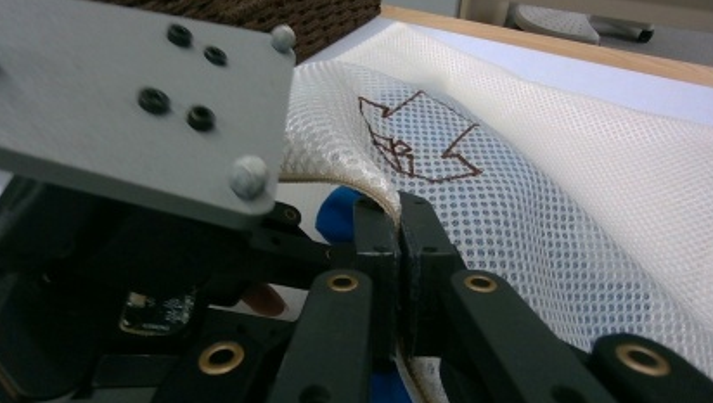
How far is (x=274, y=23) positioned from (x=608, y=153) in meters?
0.278

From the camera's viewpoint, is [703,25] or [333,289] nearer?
[333,289]

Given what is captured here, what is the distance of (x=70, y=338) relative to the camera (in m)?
0.066

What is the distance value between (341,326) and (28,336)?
53mm

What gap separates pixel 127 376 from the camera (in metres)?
0.081

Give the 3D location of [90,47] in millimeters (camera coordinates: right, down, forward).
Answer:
(-39, -23, 54)

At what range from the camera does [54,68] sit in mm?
49

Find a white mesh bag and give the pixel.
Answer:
(577, 217)

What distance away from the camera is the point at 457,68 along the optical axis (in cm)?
33.8

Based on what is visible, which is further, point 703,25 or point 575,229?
point 703,25

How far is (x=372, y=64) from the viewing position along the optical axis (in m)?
0.348

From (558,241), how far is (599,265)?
2.1 centimetres

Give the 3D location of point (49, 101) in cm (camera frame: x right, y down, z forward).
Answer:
(-3.8, -1.2, 4.6)

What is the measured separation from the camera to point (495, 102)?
0.297 m

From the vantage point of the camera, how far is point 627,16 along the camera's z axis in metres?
1.118

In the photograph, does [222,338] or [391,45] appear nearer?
[222,338]

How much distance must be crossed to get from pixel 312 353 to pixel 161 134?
44mm

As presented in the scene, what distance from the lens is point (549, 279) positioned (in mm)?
163
